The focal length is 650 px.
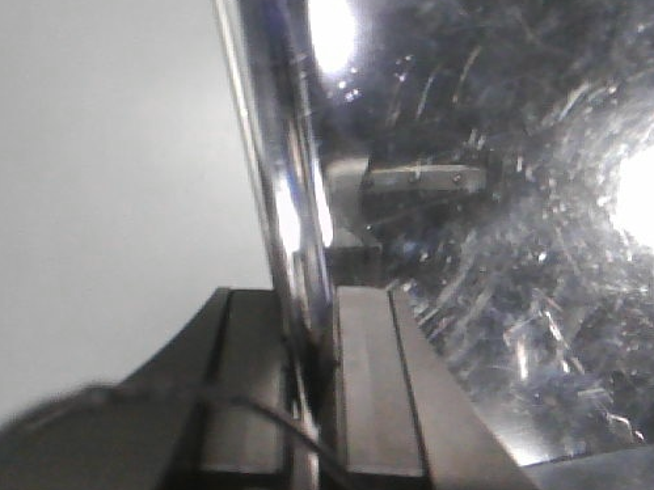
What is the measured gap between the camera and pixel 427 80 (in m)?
0.187

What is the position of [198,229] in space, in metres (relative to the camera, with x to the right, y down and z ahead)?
(-0.208, -0.024, 1.044)

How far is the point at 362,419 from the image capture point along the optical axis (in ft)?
0.277

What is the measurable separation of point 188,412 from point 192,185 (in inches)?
40.04

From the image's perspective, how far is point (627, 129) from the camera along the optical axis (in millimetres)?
200

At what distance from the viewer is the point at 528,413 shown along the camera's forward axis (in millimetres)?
205

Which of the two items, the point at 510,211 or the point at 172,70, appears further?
the point at 172,70

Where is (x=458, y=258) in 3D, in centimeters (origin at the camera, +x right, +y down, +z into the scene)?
(3.9, 0.4, 19.7)

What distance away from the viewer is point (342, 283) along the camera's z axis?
0.188 meters

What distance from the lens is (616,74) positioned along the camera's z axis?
19.7cm

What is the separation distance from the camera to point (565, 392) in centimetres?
20.6

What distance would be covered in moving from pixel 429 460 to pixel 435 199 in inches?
4.93

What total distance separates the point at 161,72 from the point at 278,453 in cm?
109.1

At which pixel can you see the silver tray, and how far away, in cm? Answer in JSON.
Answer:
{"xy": [481, 93], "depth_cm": 19.2}

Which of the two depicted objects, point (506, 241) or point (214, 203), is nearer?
point (506, 241)

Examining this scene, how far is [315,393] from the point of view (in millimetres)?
102

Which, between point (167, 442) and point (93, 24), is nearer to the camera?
point (167, 442)
